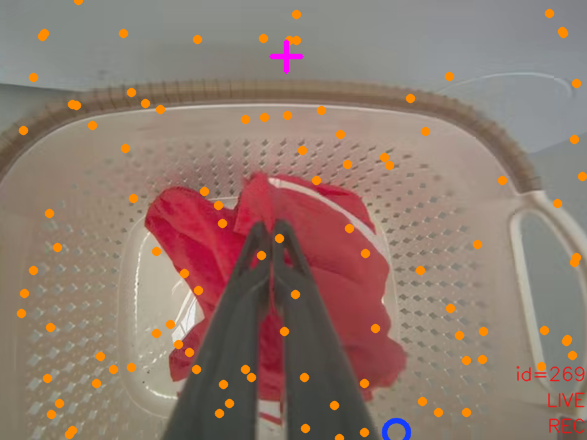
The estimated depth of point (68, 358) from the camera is 18.9 cm.
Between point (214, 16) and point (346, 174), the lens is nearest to point (214, 16).
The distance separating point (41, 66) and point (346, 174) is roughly 26.2 cm.
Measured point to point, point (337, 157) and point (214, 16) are 11.9 cm apart.
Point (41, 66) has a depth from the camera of 22.2 cm.
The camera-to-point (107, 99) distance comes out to 14.3 cm.
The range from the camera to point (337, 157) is 21.9 cm.
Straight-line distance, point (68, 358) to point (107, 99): 16.9 cm.
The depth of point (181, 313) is 26.4 cm.
